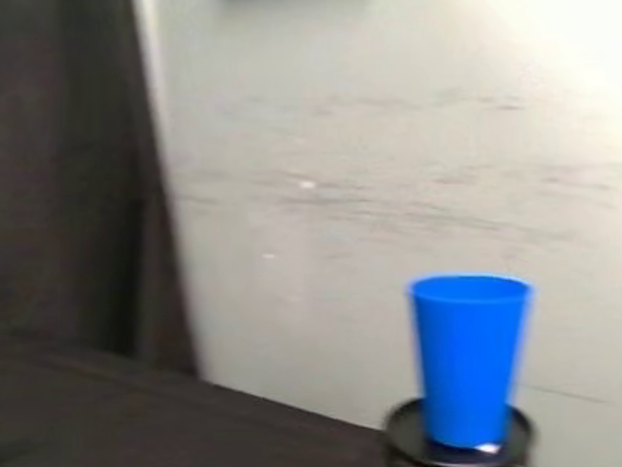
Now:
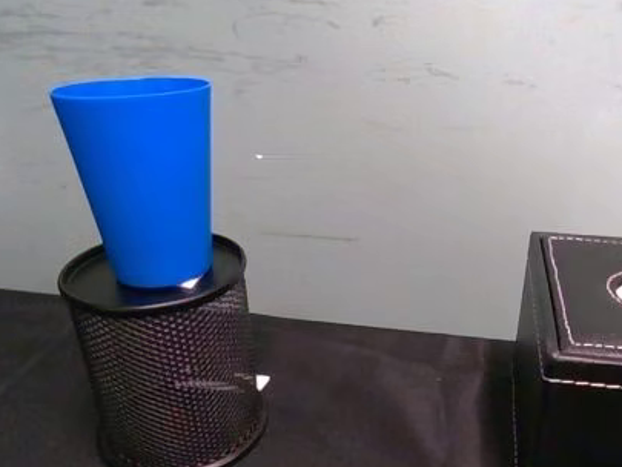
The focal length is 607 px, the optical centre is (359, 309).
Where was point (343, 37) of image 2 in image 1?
[616, 217]
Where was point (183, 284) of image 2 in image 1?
[479, 447]
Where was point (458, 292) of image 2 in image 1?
out of view
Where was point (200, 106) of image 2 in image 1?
[518, 307]
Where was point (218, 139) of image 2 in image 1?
hidden
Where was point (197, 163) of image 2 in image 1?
[511, 352]
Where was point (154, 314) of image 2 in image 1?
out of view
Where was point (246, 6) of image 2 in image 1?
[527, 187]
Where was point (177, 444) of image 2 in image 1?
out of view
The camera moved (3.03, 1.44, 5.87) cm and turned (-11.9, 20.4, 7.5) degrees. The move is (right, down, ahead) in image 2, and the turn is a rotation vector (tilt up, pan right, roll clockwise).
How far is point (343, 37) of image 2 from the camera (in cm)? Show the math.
In image 1: (616, 217)
Lens distortion: small
With the camera's turn undone = (616, 217) rotated by (11.9, -20.4, -7.5) degrees = (372, 75)
Shift in y = 75 - 37 = 38 px
Pixels from centre = 75 - 309 = -234 px
Depth = (focal length * move down - pixels from centre * move ahead) / shift = (607 * 1.44 - (-234) * 5.87) / 38 = (874.08 - (-1373.58)) / 38 = 2247.66 / 38 = 59.1 cm
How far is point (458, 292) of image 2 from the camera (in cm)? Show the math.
In image 1: out of view, so can't triangulate
Depth: about 69.1 cm
